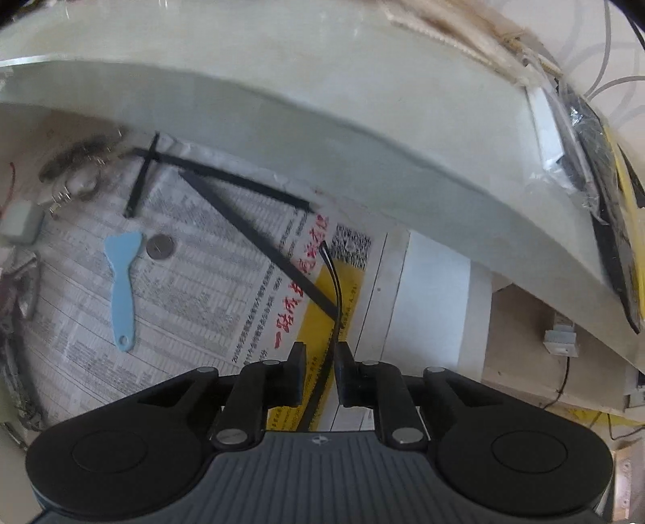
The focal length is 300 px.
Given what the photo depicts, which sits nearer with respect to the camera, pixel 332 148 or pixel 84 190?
pixel 332 148

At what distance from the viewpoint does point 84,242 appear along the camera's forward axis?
0.557 feet

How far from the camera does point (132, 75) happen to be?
0.066m

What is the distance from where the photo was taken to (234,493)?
0.130ft

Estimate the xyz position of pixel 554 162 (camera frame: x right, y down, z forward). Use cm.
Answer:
(8.7, -4.2, 8.3)

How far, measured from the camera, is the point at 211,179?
21.0cm

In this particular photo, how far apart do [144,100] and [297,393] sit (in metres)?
0.110

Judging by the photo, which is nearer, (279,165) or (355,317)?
(279,165)

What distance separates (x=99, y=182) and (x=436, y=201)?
0.242m

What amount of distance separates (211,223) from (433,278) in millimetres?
150

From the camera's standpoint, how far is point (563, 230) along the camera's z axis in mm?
79

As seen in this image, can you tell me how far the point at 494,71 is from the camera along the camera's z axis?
114 mm

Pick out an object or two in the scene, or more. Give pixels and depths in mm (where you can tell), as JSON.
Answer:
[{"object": "open drawer", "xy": [387, 282], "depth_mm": 215}, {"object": "worktop", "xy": [323, 121], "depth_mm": 71}, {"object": "thin black cable tie", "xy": [333, 282]}]

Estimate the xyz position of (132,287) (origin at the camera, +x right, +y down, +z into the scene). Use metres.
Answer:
(-0.125, 0.007, 0.171)

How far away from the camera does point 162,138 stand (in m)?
0.210

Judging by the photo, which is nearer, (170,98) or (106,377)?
(170,98)

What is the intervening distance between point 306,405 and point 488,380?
162 mm

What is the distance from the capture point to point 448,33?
0.374 ft
